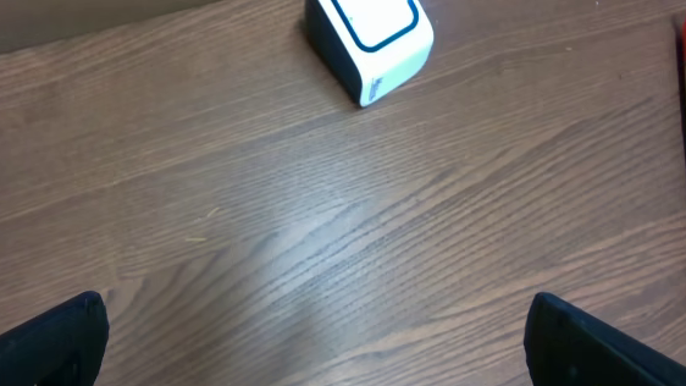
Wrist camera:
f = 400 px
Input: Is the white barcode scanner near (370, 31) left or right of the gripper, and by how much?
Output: 5.3cm right
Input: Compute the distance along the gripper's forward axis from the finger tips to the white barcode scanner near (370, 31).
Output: 30.2cm
